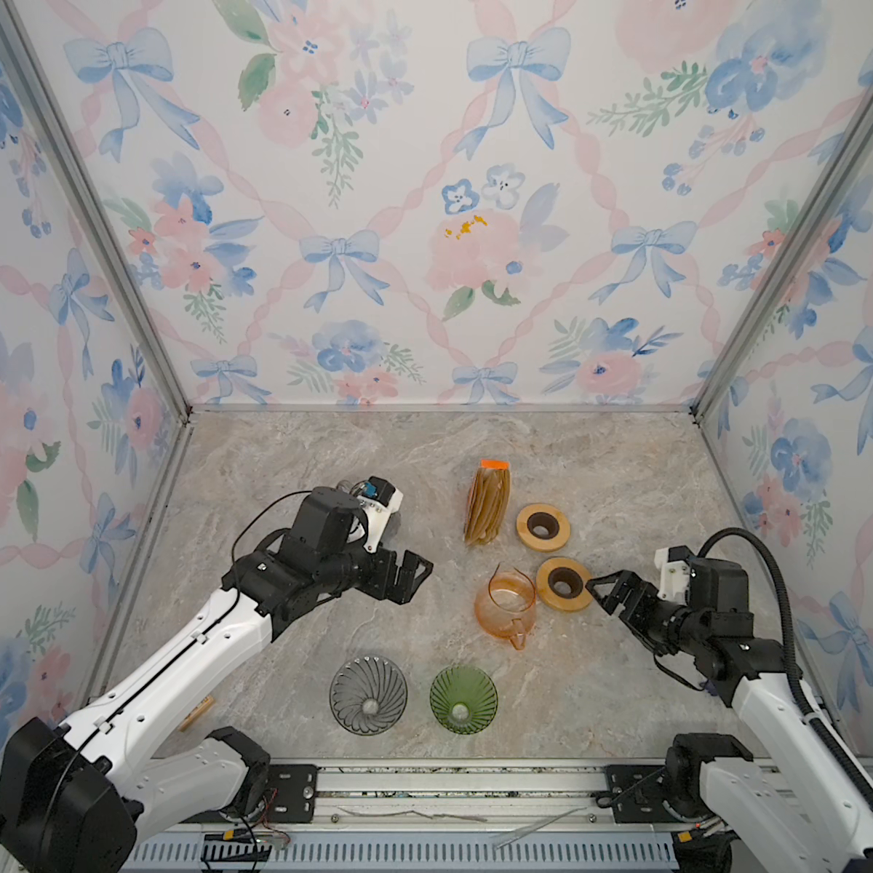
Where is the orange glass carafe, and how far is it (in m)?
(501, 612), 0.952 m
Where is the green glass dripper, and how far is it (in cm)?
(463, 700), 82.1 cm
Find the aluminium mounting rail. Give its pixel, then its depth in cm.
(304, 799), 75.0 cm
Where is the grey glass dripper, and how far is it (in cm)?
(369, 695), 82.3 cm
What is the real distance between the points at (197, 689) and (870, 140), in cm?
116.7
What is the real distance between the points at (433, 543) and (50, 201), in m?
0.835
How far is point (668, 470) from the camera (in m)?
1.150
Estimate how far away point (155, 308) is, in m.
1.081
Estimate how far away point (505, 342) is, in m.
1.158
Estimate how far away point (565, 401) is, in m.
1.288
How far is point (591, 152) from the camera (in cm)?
87.5
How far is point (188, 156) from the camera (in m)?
0.873
